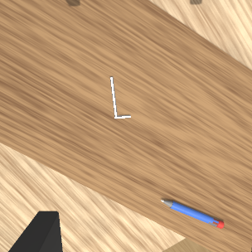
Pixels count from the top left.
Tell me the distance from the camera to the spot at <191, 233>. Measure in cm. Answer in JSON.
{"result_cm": 43.2}
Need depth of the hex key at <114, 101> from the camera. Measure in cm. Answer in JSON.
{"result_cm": 37.1}
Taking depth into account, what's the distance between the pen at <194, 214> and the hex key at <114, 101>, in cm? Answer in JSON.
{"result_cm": 17.6}
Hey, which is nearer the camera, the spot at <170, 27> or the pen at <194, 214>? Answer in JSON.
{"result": "spot at <170, 27>"}
